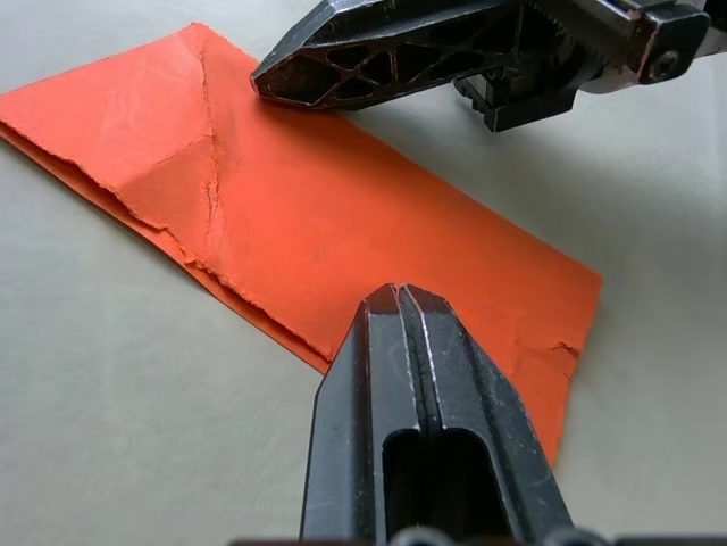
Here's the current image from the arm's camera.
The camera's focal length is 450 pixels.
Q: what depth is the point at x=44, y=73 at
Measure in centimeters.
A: 11.3 centimeters
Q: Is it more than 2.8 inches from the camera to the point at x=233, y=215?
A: yes
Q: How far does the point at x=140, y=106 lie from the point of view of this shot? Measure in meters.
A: 0.116 meters
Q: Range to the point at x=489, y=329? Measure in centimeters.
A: 11.3 centimeters
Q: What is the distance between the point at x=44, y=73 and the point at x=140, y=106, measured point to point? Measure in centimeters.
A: 2.4 centimeters
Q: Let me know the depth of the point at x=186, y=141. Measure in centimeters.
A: 11.3 centimeters
